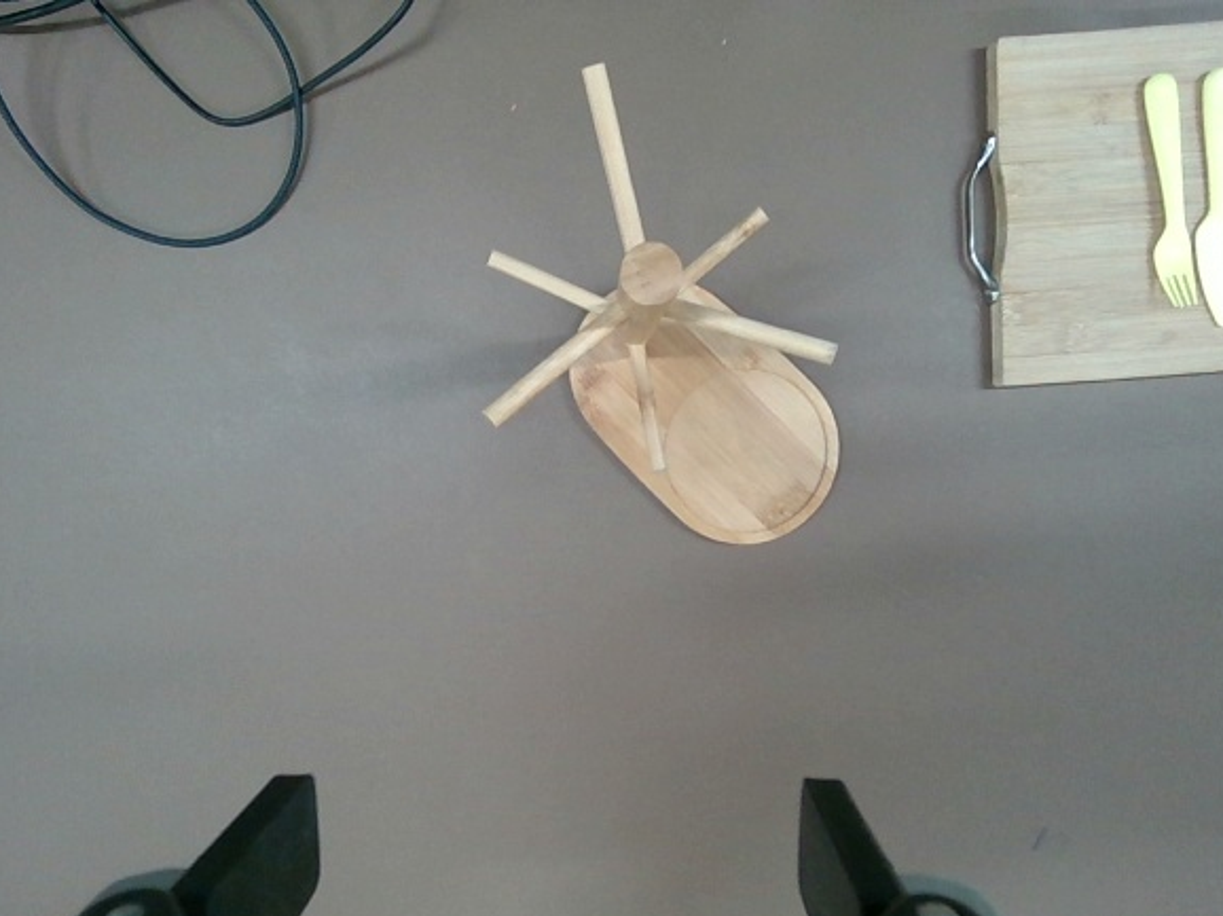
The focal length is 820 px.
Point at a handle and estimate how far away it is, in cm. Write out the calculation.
Pixel: (1160, 89)
Opposite edges: (1159, 74), (1169, 222)
Size in pixels = √((1169 − 1159)² + (222 − 74)²) = 148 px
True size ≈ 10.0 cm
Distance from the camera = focal length × true size / size in pixels = 820 × 10.0 / 148 = 55.4 cm
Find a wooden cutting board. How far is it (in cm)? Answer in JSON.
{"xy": [1084, 312], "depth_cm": 58.4}
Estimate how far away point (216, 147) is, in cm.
58.2
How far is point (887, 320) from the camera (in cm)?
60.1
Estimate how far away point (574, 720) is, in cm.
63.5
